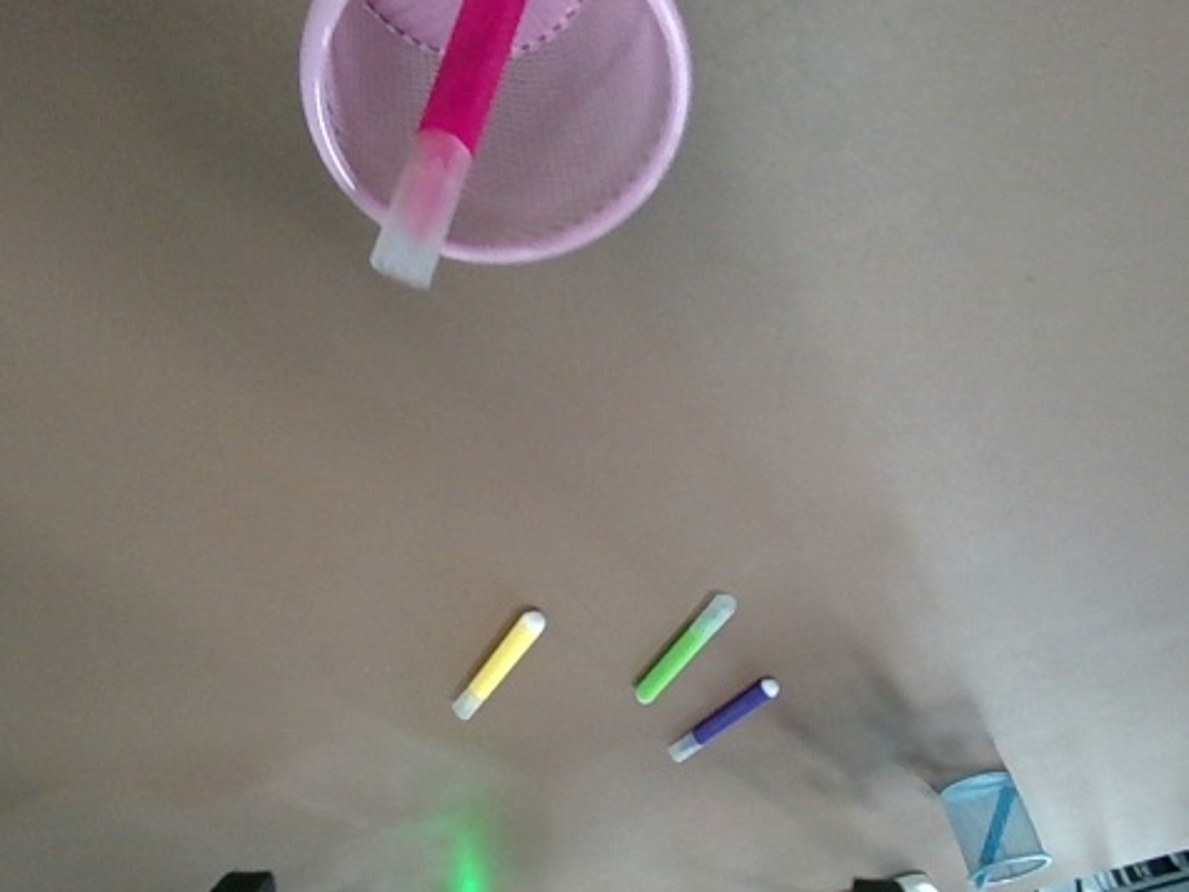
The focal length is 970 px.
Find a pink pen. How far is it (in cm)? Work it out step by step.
Pixel: (455, 116)
Opposite edges: (424, 105), (486, 127)
Apparent span = √((486 - 424)² + (127 - 105)²) = 66 px
Real span ≈ 1.5 cm
Distance from the camera = focal length × real span / apparent span = 970 × 1.5 / 66 = 22.0 cm
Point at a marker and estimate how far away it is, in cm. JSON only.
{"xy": [723, 603], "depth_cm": 62.2}
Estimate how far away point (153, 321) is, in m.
0.369
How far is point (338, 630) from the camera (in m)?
0.577
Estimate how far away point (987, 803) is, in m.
1.028
